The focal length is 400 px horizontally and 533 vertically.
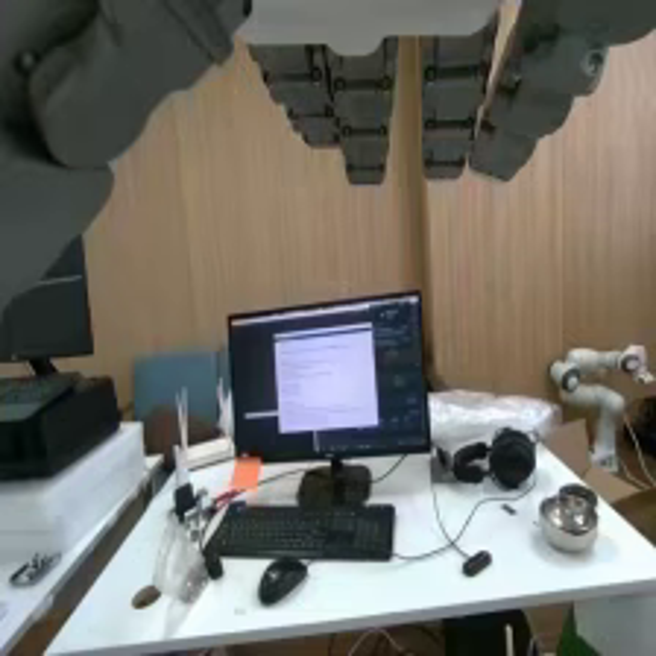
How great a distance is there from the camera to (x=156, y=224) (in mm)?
2817

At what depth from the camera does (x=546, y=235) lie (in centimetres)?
257.6

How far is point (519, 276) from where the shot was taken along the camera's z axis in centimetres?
259.2

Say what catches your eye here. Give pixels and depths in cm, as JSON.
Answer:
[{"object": "screen", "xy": [326, 379], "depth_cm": 110.5}, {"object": "metal pot", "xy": [569, 522], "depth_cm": 83.0}]

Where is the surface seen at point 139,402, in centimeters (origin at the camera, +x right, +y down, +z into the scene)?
(-129.6, 38.7, 268.2)

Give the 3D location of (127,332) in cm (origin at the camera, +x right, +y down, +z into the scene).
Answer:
(-147.4, 3.3, 287.5)

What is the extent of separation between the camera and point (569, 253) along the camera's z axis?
8.919ft

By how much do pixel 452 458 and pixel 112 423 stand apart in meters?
1.045

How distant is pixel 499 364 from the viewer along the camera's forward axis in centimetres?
263.3

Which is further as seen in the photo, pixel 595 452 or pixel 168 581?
pixel 595 452

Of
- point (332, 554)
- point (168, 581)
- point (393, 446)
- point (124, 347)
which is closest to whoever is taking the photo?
point (168, 581)

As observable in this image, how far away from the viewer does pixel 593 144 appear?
8.759ft

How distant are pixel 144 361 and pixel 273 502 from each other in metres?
1.933

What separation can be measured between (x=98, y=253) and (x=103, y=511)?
2.114 meters

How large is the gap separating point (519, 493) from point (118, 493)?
116.3cm

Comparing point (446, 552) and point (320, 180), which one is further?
point (320, 180)

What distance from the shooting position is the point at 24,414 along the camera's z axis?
980mm

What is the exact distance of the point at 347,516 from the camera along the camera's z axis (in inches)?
38.82
